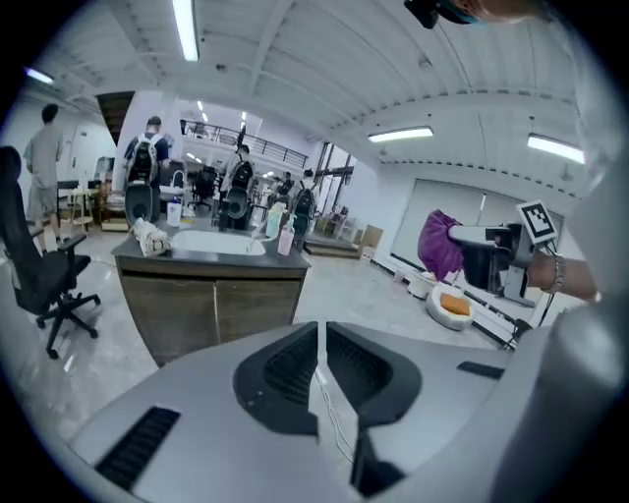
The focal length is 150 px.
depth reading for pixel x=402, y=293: 2.56m
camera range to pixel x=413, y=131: 1.54m
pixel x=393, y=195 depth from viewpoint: 3.61m
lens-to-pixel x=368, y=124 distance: 2.13m
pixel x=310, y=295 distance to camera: 1.74m
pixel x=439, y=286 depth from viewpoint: 2.19m
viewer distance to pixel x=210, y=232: 0.68m
